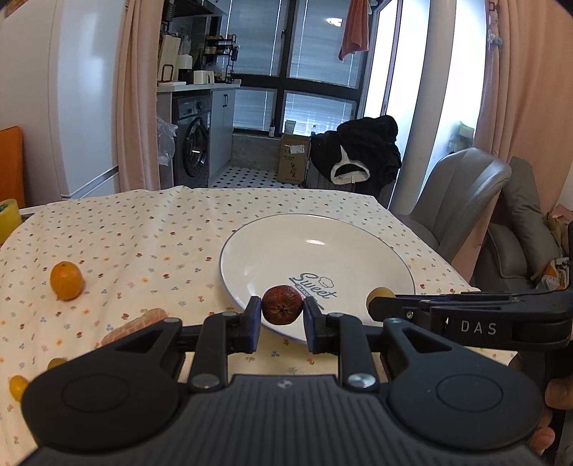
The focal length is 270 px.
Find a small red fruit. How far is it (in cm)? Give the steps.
Pixel: (282, 305)
Opposite edges: (282, 285), (282, 325)
Apparent size = 325 - 285 = 40 px
Physical size ≈ 2.2 cm
Depth = focal length · physical size / apparent size = 270 · 2.2 / 40 = 14.8 cm
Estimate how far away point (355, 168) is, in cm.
113.9
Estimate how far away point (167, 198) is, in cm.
41.8
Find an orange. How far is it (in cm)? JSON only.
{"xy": [66, 280], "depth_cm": 20.6}
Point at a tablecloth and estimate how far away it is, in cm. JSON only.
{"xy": [143, 233], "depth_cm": 31.8}
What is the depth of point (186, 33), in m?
1.927
